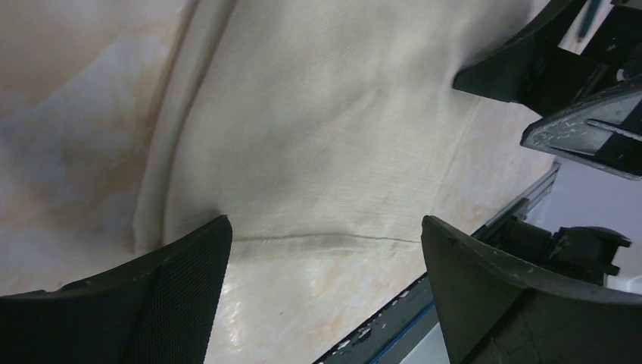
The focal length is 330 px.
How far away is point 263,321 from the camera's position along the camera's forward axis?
204 millimetres

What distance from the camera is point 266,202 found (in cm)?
17.1

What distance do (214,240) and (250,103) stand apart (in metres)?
0.061

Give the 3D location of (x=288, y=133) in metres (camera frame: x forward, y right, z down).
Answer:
(0.165, -0.019, -0.025)

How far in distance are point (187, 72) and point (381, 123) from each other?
0.129 meters

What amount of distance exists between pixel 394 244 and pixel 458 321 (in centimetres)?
18.7

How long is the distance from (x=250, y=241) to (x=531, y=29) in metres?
0.264

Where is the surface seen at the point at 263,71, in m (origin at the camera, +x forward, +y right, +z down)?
(0.143, -0.027, -0.048)

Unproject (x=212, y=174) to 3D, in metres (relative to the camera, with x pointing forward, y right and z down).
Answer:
(0.144, -0.050, -0.003)

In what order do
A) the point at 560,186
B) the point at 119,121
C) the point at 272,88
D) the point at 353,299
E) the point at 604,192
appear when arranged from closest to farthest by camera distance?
the point at 119,121, the point at 272,88, the point at 353,299, the point at 604,192, the point at 560,186

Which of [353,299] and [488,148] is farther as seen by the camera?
[488,148]

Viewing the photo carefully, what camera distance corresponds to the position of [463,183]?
361 millimetres

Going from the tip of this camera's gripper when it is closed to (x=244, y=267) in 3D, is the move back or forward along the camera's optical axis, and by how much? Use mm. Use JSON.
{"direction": "forward", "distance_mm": 27}

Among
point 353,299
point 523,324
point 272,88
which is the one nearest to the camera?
point 523,324

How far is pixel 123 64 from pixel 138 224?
0.060 m

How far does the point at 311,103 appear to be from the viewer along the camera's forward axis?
16.8cm

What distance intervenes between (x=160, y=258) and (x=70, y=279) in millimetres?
53

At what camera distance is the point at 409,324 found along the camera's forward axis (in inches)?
15.35

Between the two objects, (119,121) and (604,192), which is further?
(604,192)

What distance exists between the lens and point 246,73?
0.138 metres

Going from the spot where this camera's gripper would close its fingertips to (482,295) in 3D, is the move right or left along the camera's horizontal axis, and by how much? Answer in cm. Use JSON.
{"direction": "right", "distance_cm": 4.4}

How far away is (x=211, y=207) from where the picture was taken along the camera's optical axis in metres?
0.149

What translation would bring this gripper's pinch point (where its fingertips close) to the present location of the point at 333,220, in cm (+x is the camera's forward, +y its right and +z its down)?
(6.7, 0.5, 0.6)

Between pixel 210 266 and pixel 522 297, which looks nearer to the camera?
pixel 522 297

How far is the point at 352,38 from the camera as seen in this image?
172 millimetres

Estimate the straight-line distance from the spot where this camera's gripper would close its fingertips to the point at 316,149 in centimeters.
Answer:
5.0

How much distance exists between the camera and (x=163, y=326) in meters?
0.087
